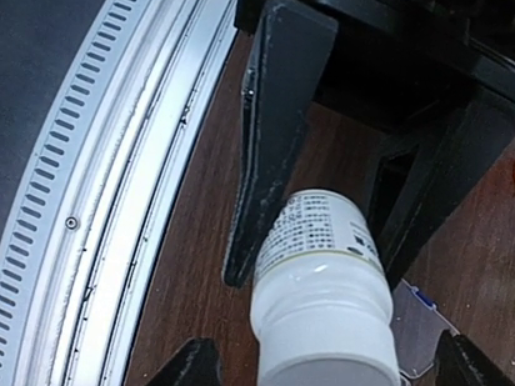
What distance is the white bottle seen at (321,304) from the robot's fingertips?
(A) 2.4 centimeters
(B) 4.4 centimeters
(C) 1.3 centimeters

(A) 2.4 centimeters

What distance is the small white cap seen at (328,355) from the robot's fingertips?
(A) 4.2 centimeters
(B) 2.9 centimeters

(B) 2.9 centimeters

